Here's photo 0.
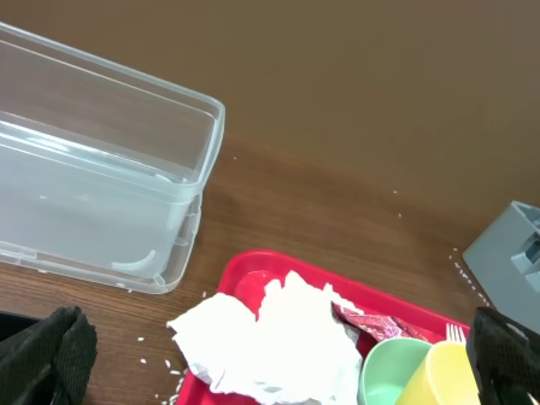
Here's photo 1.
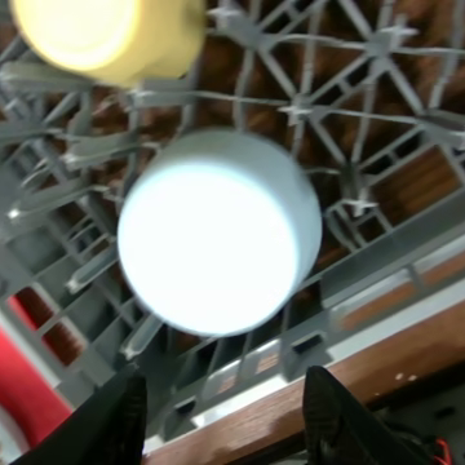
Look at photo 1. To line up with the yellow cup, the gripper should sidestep left.
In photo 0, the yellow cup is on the right.
